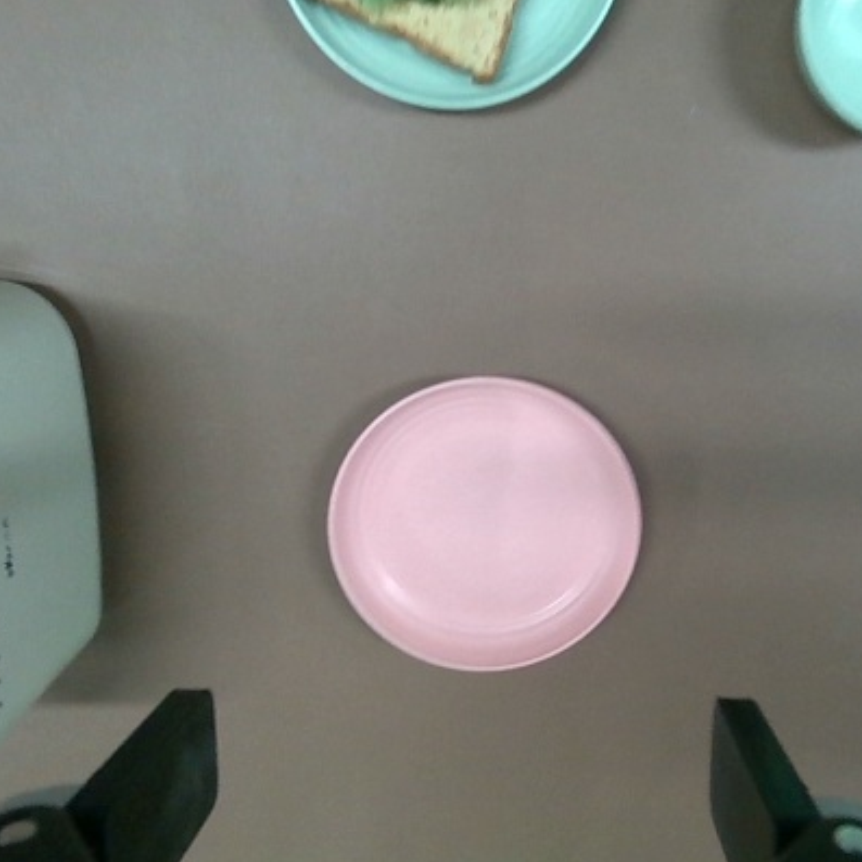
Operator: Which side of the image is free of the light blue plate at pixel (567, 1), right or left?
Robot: left
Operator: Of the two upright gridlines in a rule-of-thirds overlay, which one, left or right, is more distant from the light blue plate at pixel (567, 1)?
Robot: left
